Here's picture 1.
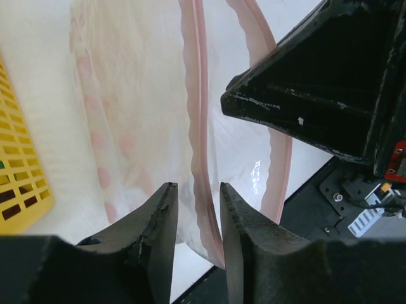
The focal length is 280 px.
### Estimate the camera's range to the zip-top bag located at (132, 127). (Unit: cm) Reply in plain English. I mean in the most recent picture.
I'd say 39.7 centimeters.

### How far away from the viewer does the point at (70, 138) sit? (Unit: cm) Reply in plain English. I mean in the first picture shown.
About 39.0 centimeters from the camera.

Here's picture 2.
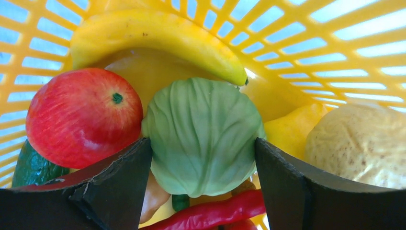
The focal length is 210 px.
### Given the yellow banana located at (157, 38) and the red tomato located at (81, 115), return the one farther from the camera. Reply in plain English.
It's the yellow banana.

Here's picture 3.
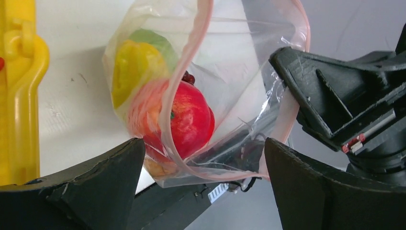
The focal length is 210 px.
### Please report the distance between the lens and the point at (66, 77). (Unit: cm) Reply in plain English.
Estimated at 33.6 centimeters.

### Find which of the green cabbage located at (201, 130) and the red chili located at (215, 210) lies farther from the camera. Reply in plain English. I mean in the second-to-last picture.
My answer is the red chili.

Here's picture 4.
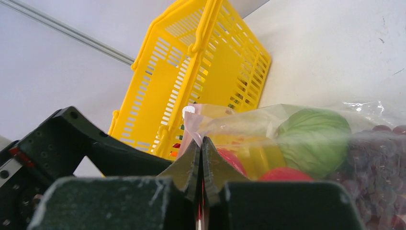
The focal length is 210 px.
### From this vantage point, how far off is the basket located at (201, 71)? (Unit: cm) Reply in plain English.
Roughly 36.9 centimeters from the viewpoint.

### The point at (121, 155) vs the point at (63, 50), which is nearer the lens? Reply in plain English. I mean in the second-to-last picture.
the point at (121, 155)

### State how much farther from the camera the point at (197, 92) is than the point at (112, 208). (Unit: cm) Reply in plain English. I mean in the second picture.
Approximately 5.3 centimeters.

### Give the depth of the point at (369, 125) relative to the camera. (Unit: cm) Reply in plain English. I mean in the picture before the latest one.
The point at (369, 125) sits about 15.7 centimeters away.

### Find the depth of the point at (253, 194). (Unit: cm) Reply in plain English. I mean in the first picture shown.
41.6 centimeters.

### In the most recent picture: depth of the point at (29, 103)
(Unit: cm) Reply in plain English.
75.1 centimeters.

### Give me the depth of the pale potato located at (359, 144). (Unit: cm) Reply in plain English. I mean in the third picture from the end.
Depth: 11.1 centimeters.

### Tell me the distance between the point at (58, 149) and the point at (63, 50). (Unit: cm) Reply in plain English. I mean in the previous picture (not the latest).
Somewhere around 16.1 centimeters.

